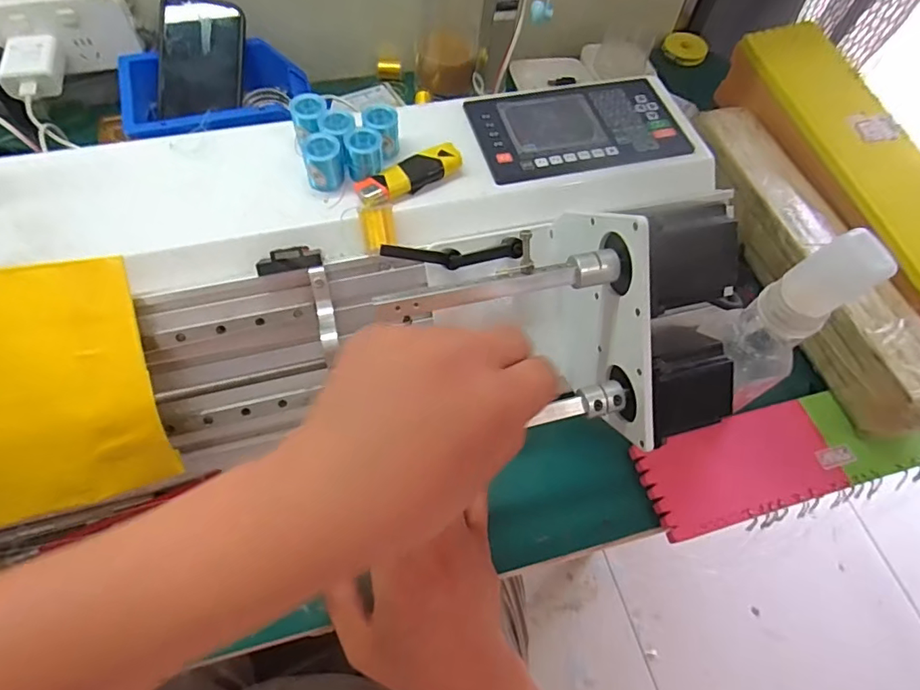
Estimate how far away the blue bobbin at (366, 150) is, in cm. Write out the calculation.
Edges: (361, 126), (361, 180)
Actual size ≈ 3.8 cm
Apparent size = 180 − 126 = 54 px
Focal length ≈ 520 px
Depth = focal length × actual size / apparent size = 520 × 3.8 / 54 = 36.6 cm
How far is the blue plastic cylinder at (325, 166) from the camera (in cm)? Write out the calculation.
Edges: (318, 132), (328, 193)
Actual size ≈ 4.4 cm
Apparent size = √((328 − 318)² + (193 − 132)²) = 62 px
Depth = focal length × actual size / apparent size = 520 × 4.4 / 62 = 36.9 cm
